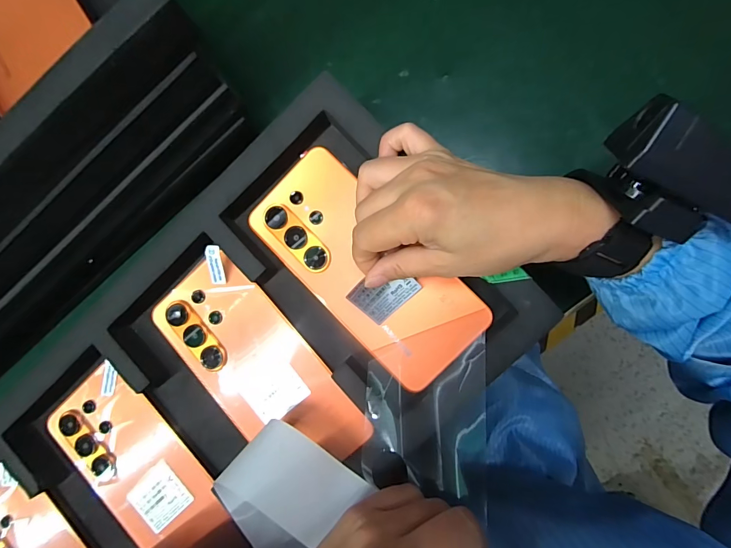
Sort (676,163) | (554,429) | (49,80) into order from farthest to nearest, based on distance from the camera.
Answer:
(554,429) → (49,80) → (676,163)

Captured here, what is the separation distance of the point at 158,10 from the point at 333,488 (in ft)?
0.911

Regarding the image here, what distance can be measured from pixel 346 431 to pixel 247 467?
6.9 cm

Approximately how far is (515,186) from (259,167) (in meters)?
0.162

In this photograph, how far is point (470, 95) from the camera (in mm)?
303

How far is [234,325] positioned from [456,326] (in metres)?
0.155

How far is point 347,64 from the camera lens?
0.312m

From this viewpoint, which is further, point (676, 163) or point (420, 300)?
point (420, 300)

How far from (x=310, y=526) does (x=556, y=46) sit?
1.233 ft

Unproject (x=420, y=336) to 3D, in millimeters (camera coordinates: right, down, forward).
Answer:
(37, 42, 250)

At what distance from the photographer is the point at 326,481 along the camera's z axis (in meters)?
0.224

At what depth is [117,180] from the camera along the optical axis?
0.256 meters

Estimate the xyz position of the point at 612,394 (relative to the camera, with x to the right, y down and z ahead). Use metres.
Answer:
(0.623, 0.304, 0.940)

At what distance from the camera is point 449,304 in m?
0.246

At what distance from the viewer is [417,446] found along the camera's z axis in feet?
0.769

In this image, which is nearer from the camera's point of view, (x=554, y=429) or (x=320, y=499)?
(x=320, y=499)

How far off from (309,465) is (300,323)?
0.092m

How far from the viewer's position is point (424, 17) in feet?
0.996

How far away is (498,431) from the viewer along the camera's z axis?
0.376m

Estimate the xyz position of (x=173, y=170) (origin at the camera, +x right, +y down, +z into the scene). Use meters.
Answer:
(-0.145, -0.078, 0.282)

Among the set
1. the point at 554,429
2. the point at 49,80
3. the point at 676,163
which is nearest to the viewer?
the point at 676,163

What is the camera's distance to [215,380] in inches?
10.45

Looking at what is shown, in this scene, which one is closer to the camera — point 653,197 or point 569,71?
point 653,197
